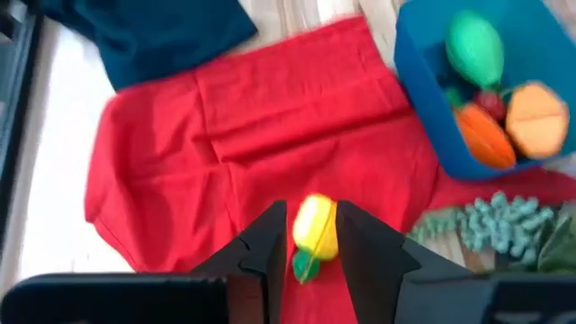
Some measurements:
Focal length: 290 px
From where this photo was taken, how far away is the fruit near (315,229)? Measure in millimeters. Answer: Roughly 255 mm.
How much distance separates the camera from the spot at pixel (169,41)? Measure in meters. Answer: 0.375 m from the camera.
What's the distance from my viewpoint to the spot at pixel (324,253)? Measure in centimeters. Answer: Approximately 25.7 cm.
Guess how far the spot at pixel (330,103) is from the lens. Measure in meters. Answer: Roughly 0.329 m from the viewpoint.
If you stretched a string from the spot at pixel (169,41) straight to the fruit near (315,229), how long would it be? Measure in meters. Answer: It's about 0.304 m.
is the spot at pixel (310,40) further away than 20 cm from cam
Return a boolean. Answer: true
